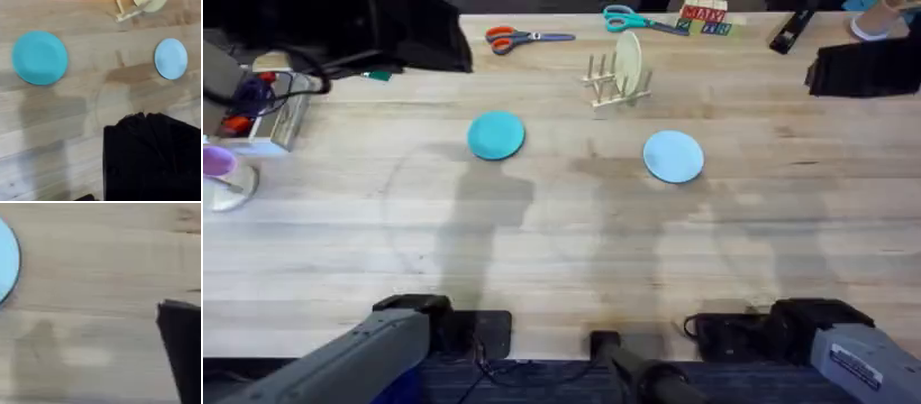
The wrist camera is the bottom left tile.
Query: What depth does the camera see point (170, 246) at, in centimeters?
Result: Around 50 cm
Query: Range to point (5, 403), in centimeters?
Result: Around 47 cm
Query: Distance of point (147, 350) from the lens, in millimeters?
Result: Around 488 mm
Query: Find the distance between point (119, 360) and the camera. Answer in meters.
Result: Around 0.48 m
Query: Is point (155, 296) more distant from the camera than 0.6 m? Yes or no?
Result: No
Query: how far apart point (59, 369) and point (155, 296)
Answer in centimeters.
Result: Around 12 cm
